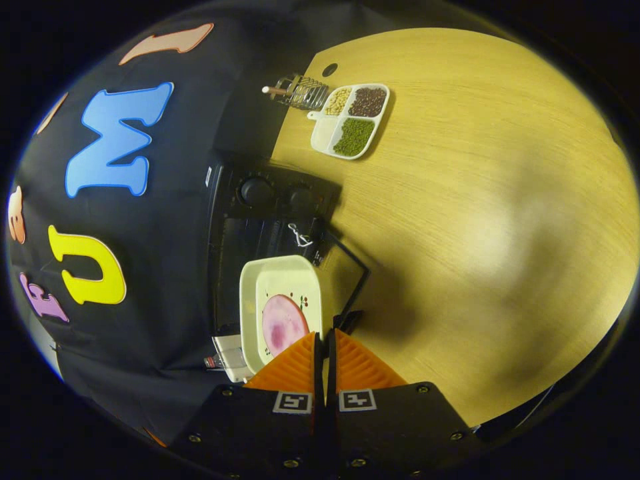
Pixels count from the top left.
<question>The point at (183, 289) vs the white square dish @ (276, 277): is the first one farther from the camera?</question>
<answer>yes</answer>
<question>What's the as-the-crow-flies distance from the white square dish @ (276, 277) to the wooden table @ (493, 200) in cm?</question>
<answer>The distance is about 24.3 cm.</answer>
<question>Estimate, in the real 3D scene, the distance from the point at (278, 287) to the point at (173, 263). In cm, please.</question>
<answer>~52.5 cm</answer>
